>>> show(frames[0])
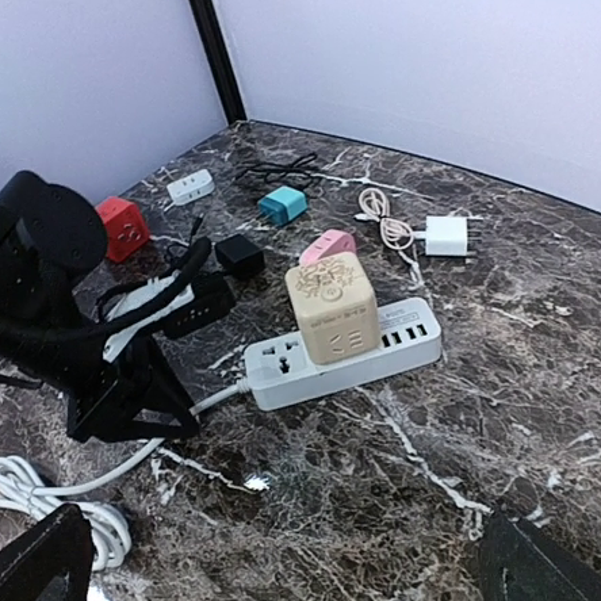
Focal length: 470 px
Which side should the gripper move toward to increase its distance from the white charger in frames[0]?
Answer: Left
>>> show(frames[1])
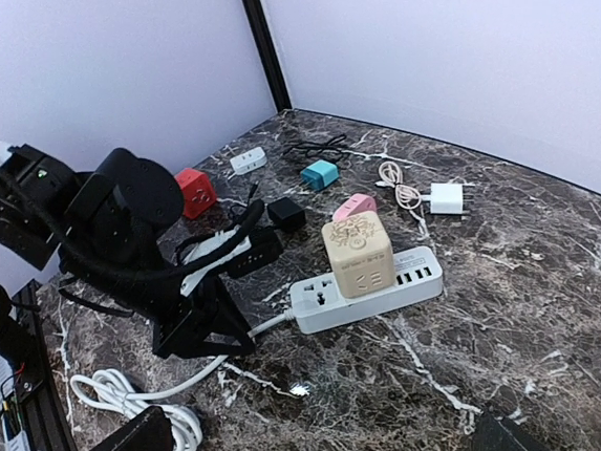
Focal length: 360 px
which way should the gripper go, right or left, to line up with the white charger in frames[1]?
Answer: Right
